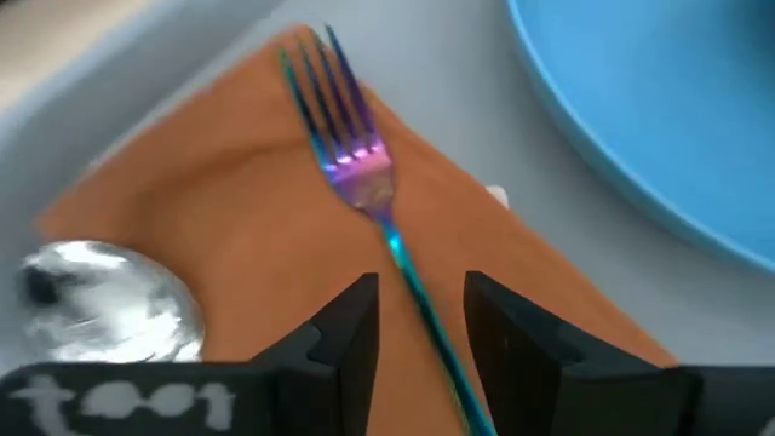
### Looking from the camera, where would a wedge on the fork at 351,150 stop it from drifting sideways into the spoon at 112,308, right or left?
Left.

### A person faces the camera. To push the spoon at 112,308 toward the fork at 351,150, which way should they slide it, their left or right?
Left.

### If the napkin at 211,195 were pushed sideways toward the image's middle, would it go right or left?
Right.

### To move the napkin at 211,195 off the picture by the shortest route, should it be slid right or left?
Left.

